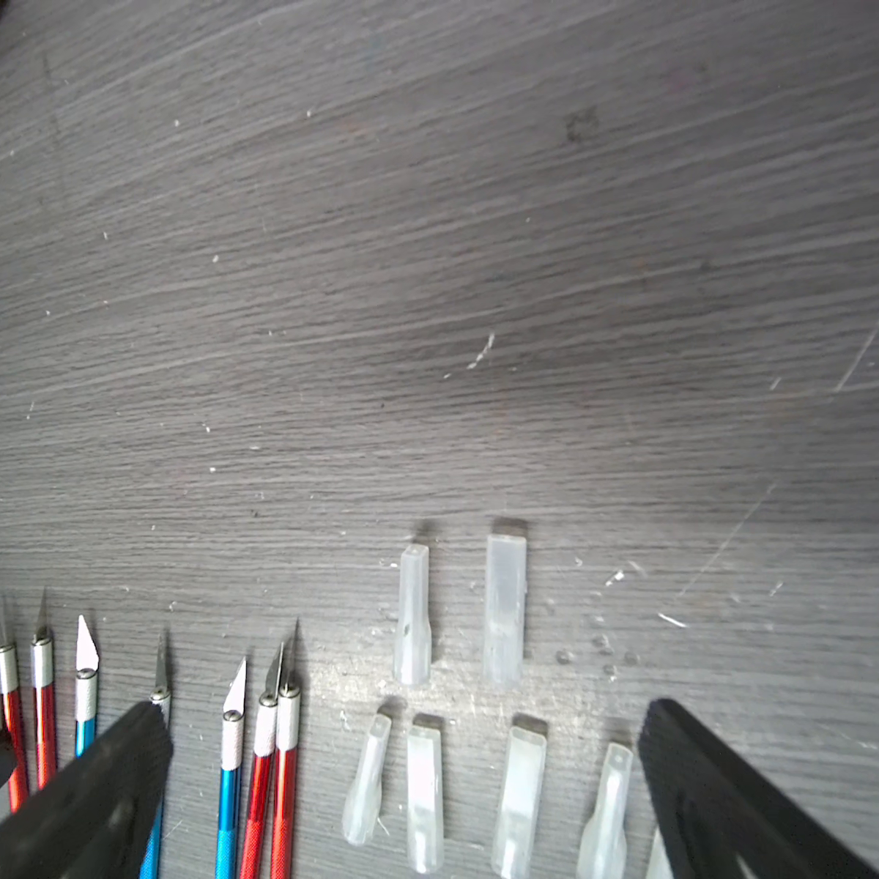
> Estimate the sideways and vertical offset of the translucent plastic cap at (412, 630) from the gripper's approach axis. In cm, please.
Left by 0.3 centimetres / down by 3.4 centimetres
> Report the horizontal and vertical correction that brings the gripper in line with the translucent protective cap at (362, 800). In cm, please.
Left by 2.0 centimetres / down by 9.6 centimetres
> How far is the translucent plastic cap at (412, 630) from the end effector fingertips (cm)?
About 6.5 centimetres
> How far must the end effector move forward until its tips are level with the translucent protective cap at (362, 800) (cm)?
About 4.1 centimetres
